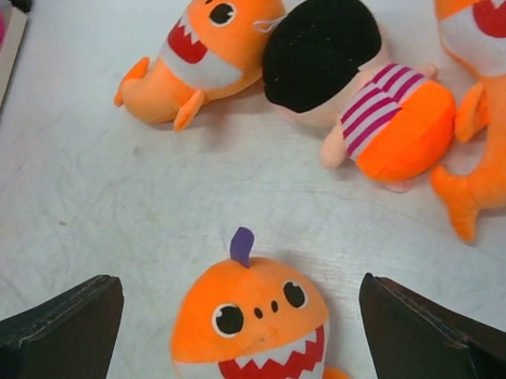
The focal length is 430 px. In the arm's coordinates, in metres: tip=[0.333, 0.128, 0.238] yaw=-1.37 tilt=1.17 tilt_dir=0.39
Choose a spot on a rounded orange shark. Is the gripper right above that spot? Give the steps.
Rounded orange shark: pixel (251, 330)
Spot straight below the gripper: (351, 313)
Gap right in the picture ≈ -0.056 m
Gap up in the picture ≈ -0.014 m
Picture right, in the arm's axes = (cos(yaw), sin(yaw)) = (cos(-1.37), sin(-1.37)) = (0.199, -0.980)
Picture up, in the arm's axes = (-sin(yaw), cos(yaw)) = (0.980, 0.199)
Move = gap right * picture right + gap up * picture up = -0.056 * (0.199, -0.980) + (-0.014) * (0.980, 0.199) = (-0.025, 0.052) m
Goal = tip + move = (0.333, 0.128) + (-0.025, 0.052) = (0.308, 0.180) m
Distance to move = sqrt((-0.025)^2 + 0.052^2) = 0.058 m
Lined up (within 0.02 m)? 0.058 >= 0.02, so no
